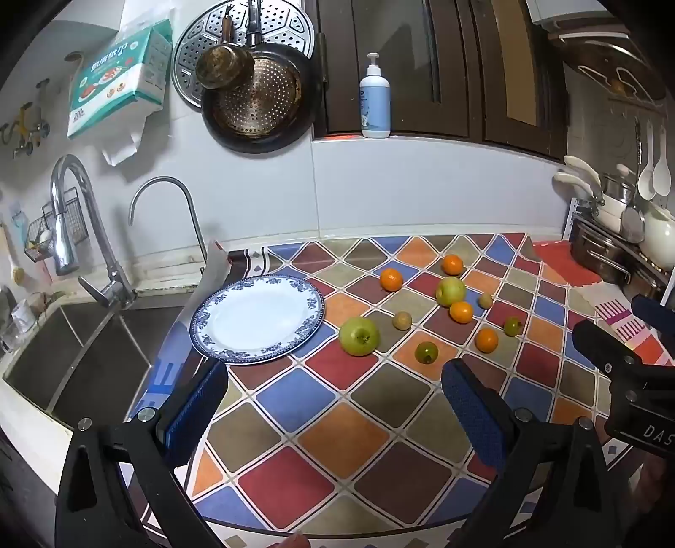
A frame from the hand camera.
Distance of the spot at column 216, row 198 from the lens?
19.3in
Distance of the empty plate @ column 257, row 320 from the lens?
15.6in
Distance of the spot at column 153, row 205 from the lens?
18.8in
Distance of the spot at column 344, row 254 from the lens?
21.2in
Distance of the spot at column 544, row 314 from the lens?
13.8in
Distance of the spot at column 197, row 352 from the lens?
13.4in
